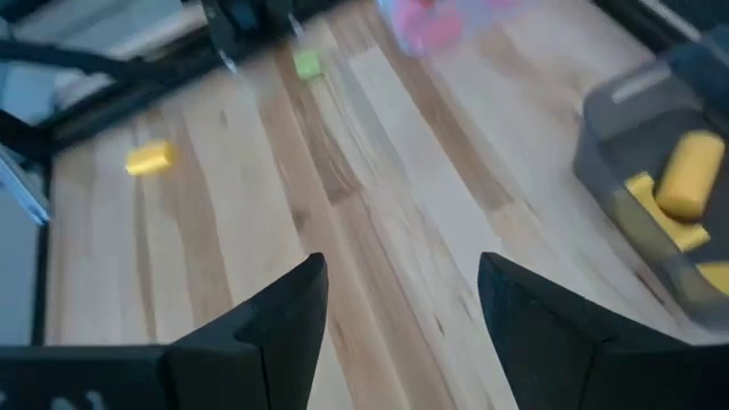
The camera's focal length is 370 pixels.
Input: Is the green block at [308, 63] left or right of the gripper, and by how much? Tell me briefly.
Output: Best guess: 3.7 in left.
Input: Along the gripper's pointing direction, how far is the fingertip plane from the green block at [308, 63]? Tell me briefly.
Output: Estimated 16.9 in.
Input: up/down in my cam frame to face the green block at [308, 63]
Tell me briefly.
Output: That's a move up.
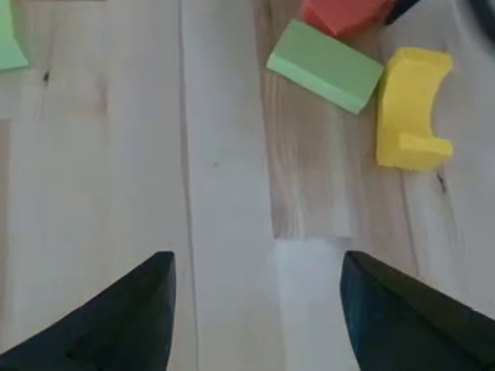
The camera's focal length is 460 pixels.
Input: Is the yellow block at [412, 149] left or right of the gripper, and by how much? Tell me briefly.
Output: Best guess: 3.5 in right.
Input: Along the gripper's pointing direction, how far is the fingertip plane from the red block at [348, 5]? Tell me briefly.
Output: Estimated 7.9 in.
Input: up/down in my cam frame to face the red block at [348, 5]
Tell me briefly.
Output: That's a move up.
